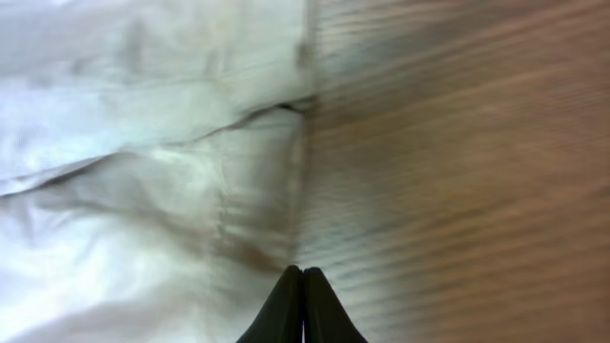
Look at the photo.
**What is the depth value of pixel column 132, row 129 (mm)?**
Close to 162 mm.

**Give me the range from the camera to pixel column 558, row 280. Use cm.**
Estimated at 16.3 cm.

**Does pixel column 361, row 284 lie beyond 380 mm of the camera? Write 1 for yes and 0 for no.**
0

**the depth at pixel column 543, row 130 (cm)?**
Somewhere near 14.6 cm.

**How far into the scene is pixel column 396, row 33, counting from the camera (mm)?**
Somewhere near 142 mm.

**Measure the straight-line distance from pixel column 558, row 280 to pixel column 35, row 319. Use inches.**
About 12.3 in, straight-line.

